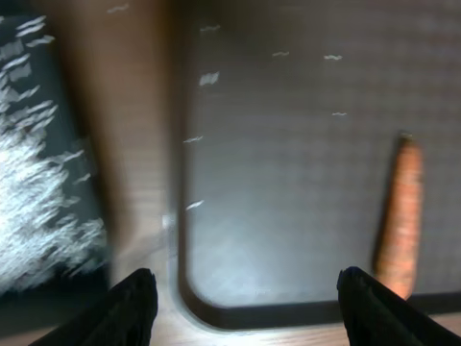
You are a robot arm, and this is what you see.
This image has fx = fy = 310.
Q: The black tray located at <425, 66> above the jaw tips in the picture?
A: Yes.
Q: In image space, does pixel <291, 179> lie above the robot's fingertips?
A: Yes.
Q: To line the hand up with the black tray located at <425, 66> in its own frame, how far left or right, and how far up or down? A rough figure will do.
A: Go 13cm right and 4cm up.
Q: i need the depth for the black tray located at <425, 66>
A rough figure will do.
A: Maybe 23cm.
